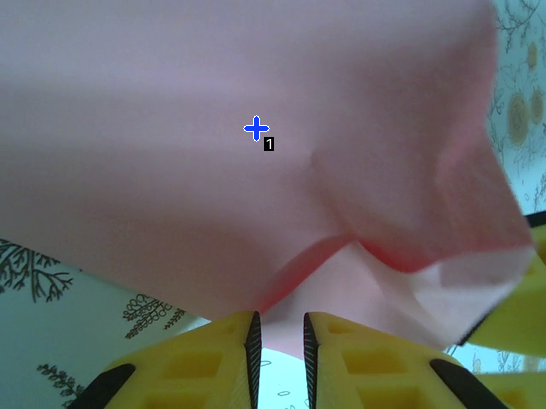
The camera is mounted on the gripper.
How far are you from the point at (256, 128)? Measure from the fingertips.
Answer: 61 millimeters
